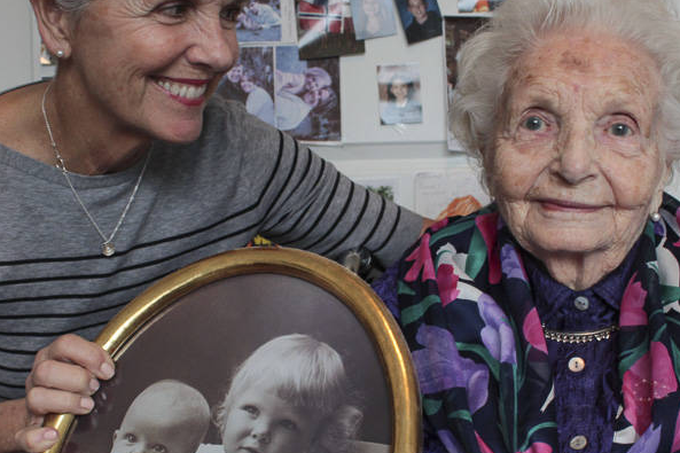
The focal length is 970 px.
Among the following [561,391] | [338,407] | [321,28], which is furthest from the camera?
[321,28]

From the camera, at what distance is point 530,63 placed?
47.3 inches

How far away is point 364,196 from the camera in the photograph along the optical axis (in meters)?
1.47

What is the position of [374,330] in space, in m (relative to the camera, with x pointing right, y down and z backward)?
(0.04, 0.11, -1.00)

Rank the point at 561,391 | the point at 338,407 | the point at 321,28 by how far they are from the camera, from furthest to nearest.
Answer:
1. the point at 321,28
2. the point at 561,391
3. the point at 338,407

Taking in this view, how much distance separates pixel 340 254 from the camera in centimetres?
144

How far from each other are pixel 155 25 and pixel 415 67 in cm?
84

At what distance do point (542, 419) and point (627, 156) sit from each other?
1.06 feet

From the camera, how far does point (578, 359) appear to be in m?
1.18

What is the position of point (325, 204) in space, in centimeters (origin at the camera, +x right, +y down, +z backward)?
(-2, -3, -144)

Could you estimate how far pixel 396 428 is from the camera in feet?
3.11

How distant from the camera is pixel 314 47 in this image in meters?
1.94

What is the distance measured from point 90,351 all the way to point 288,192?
1.45 ft

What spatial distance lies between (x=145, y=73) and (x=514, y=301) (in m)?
0.53

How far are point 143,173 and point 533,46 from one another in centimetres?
54

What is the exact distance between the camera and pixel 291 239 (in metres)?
1.46

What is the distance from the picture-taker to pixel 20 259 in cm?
129

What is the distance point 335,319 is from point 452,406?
0.21 metres

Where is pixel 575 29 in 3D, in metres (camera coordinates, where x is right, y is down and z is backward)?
(0.28, -0.24, -1.21)

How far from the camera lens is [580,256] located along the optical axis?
1.20 m

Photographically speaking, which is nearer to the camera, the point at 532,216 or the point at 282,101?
the point at 532,216

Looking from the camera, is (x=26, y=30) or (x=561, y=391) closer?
(x=561, y=391)
